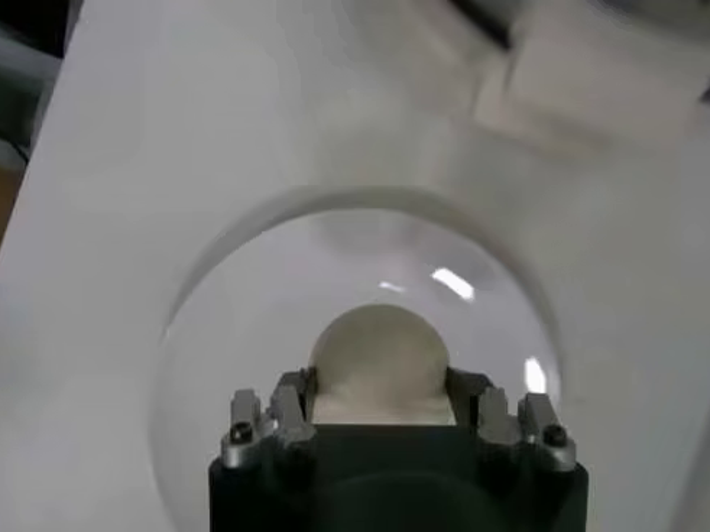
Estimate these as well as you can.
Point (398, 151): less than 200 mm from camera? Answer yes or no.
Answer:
No.
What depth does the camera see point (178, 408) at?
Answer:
357 mm.
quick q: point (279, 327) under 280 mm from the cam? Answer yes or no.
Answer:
No.
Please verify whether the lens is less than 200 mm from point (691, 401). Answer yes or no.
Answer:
No.
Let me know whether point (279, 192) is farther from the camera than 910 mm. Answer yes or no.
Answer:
No.
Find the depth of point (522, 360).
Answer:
385 mm.
